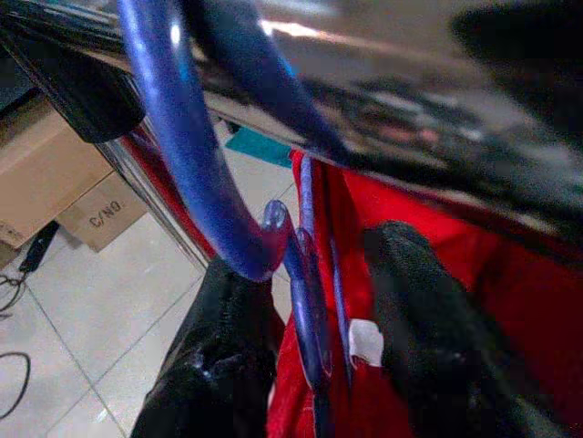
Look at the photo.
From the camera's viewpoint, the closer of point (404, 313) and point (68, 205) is point (404, 313).
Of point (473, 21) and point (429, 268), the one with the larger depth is point (429, 268).
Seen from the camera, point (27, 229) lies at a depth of 102.9 centimeters.
